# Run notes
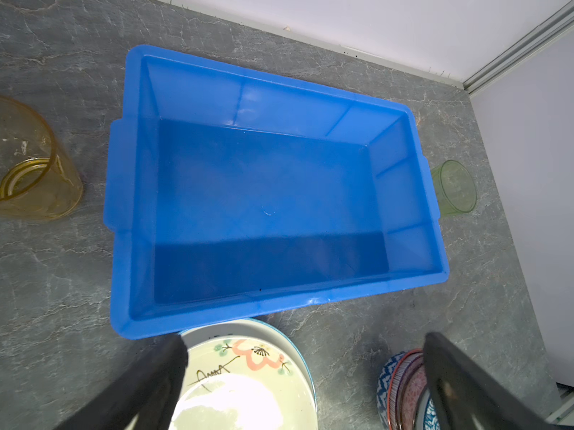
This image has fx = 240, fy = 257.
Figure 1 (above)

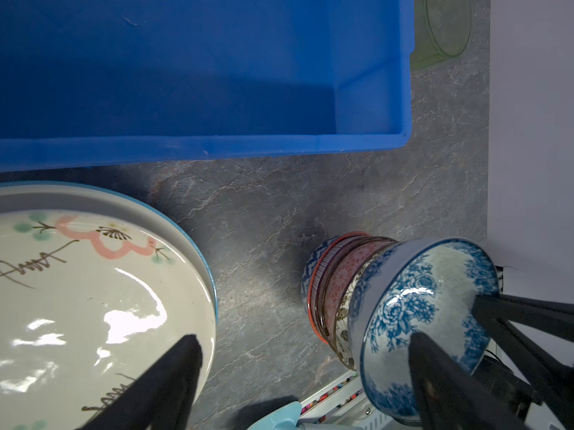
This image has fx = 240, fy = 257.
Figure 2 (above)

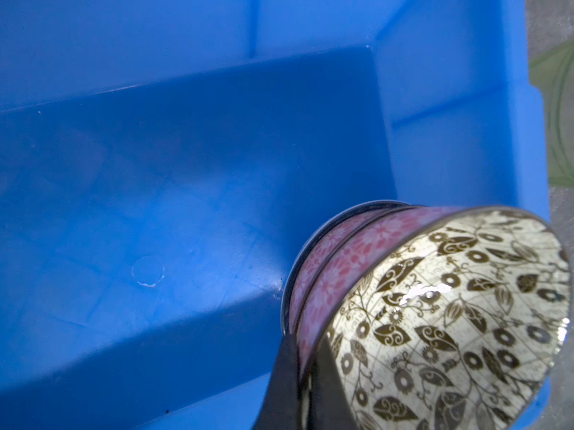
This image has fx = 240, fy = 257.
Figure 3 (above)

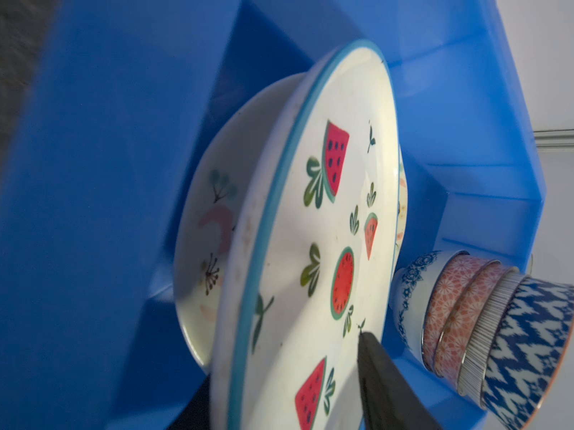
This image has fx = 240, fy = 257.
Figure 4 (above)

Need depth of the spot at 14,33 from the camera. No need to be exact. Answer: Somewhere near 4 in.
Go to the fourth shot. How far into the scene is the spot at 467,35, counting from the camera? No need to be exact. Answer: Looks like 4 in.
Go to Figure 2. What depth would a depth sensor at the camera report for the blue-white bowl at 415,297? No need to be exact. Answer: 8 in.
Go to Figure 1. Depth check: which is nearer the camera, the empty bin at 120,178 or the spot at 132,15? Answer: Pretty sure it's the empty bin at 120,178.
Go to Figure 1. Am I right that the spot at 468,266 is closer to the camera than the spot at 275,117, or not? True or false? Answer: false
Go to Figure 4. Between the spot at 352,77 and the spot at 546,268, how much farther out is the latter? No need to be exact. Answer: My estimate is 16 in.
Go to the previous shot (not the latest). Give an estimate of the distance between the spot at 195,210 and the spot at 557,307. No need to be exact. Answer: About 8 in, straight-line.
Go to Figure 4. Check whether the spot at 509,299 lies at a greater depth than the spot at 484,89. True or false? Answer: true
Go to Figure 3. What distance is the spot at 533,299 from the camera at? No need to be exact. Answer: The camera is 4 in from the spot at 533,299.
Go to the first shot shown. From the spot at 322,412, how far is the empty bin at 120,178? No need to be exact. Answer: Just about 13 in.
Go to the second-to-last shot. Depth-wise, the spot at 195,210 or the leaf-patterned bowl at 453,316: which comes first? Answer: That's the leaf-patterned bowl at 453,316.
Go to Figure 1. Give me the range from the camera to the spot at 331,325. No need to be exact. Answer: Depth: 13 in.
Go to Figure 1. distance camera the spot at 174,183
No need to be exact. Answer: Roughly 12 in.
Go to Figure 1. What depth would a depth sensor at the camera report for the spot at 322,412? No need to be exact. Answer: About 12 in.
